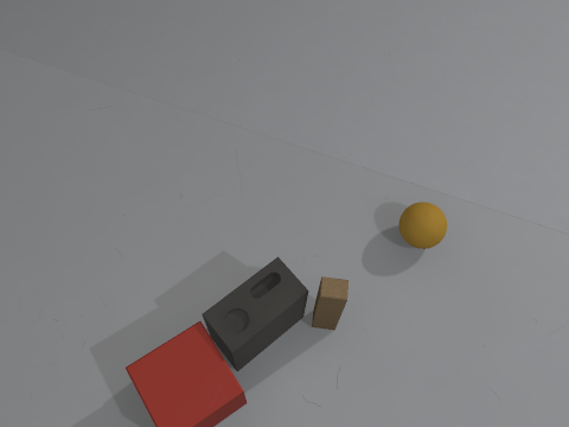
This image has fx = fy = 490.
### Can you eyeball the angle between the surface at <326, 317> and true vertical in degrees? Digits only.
0

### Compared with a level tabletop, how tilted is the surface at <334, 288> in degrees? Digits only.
0

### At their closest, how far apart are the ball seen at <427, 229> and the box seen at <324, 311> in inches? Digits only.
3.5

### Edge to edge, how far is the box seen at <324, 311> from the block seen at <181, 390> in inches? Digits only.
3.1

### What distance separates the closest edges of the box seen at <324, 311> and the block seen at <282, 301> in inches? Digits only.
0.3

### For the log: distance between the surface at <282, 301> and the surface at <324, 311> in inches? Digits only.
1.5

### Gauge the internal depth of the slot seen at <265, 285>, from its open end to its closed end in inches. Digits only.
0.3

